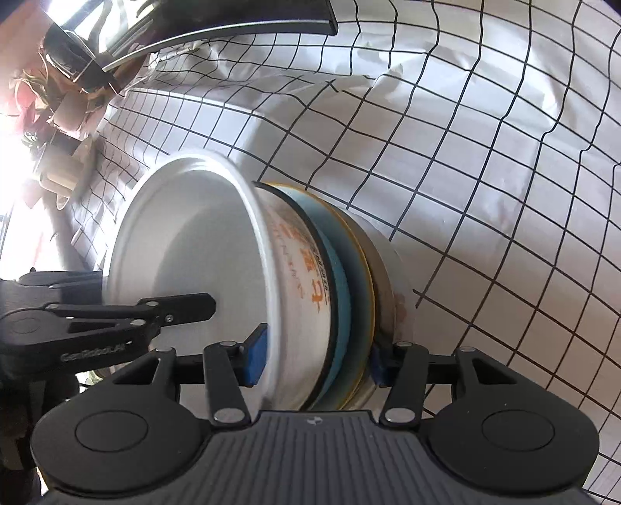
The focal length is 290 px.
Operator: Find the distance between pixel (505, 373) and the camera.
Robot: 0.068 metres.
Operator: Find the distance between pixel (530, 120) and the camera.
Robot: 0.176 metres.
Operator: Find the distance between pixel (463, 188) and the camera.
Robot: 0.206 metres.
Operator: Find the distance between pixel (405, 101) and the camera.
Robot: 0.232 metres.
